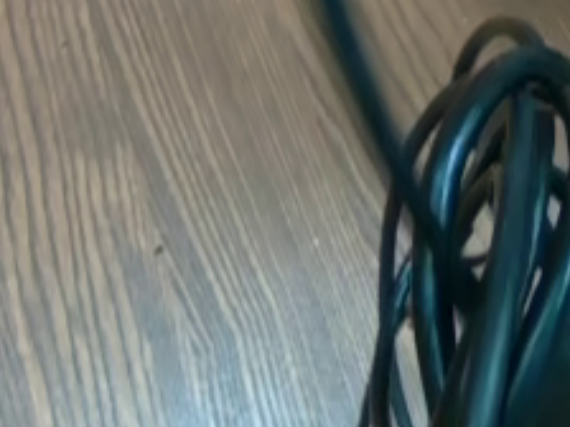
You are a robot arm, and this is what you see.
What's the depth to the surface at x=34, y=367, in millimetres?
402 mm
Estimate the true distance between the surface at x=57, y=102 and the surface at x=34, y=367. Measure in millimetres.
131 mm
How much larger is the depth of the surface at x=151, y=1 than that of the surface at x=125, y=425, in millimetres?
69 mm
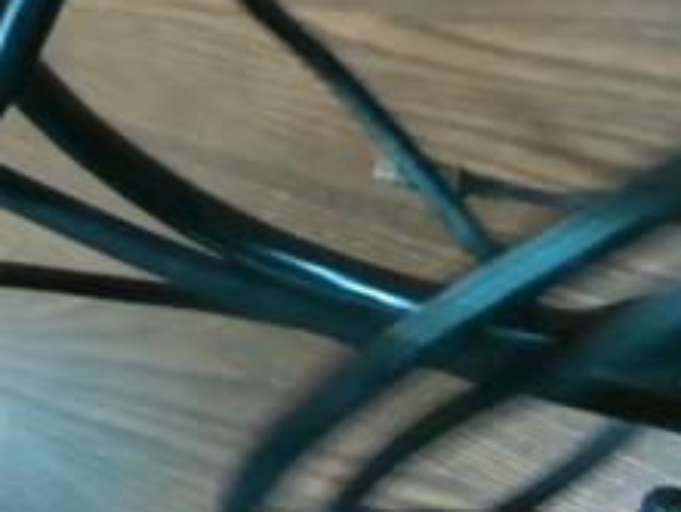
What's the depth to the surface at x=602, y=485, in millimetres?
348 mm
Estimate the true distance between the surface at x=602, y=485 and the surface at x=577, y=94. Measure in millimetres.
131 mm
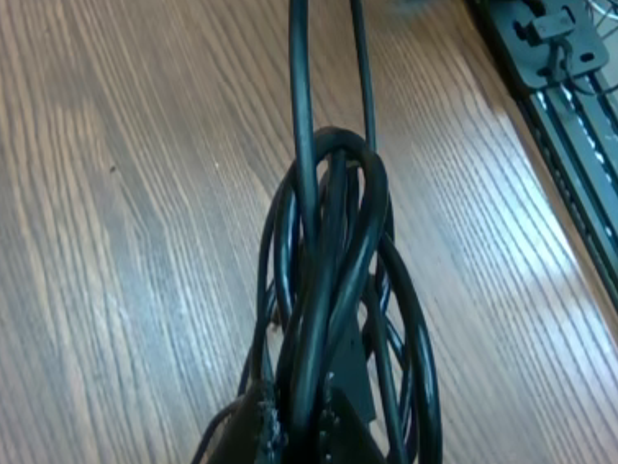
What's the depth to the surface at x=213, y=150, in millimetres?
383 mm
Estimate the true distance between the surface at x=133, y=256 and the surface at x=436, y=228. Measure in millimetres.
212 mm
